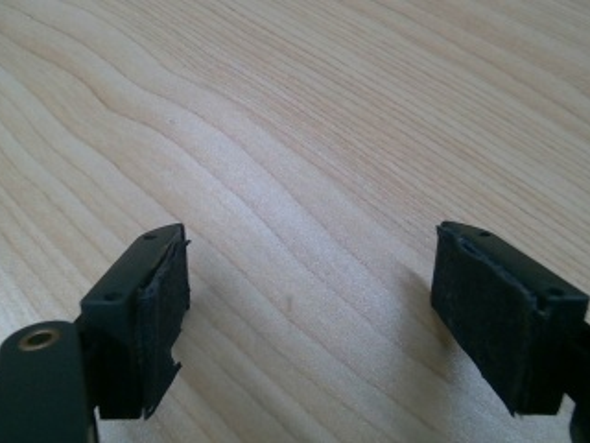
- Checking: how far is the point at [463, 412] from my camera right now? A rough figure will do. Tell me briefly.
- Depth: 9 centimetres.
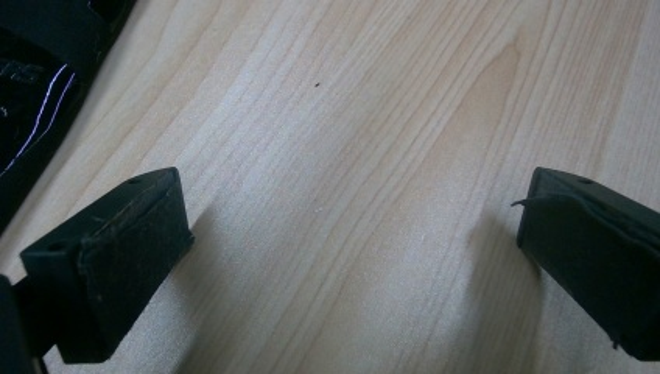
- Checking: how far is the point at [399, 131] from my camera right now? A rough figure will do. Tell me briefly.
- Depth: 11 centimetres.
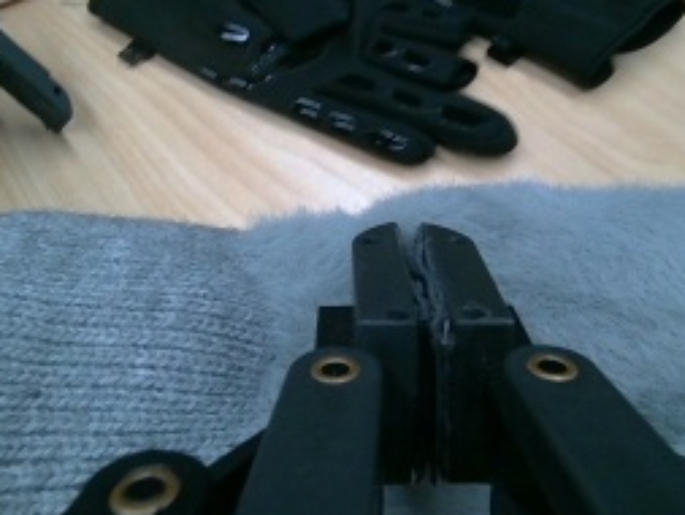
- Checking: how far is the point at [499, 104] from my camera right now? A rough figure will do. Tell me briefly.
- Depth: 26 centimetres.
